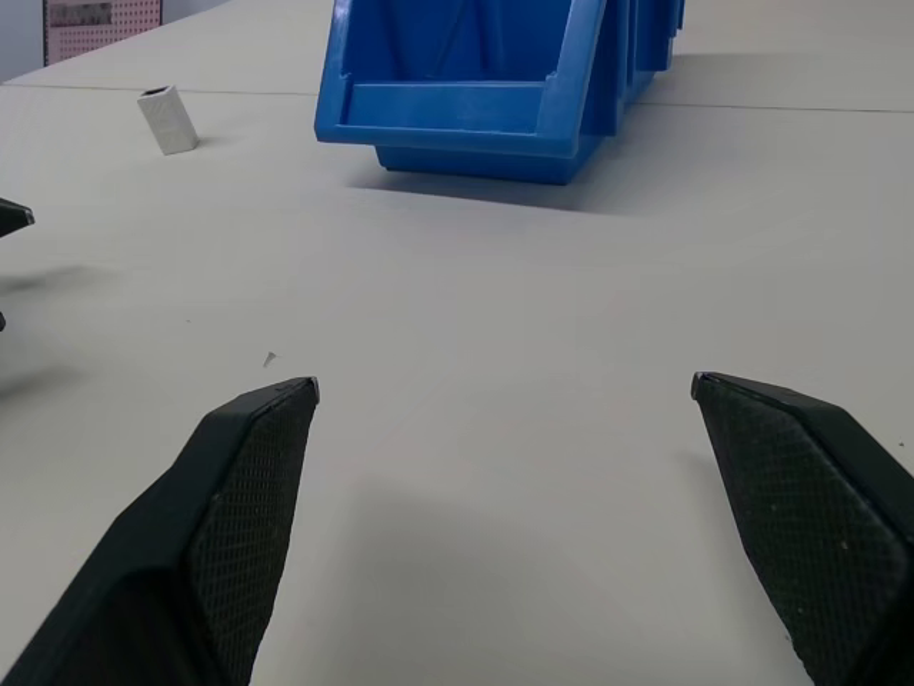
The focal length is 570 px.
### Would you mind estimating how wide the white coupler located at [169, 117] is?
0.023 m

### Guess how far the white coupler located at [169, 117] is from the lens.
0.320 m

